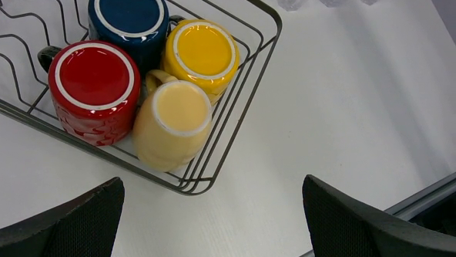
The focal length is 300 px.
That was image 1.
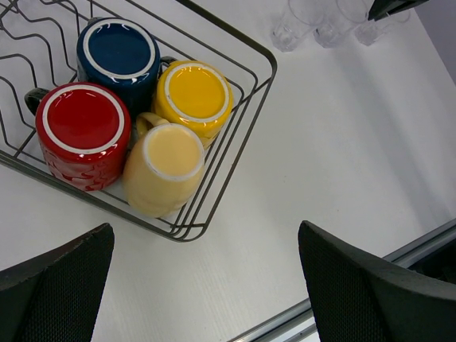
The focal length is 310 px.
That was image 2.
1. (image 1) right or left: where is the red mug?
Left.
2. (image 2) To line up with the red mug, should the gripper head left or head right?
Left.
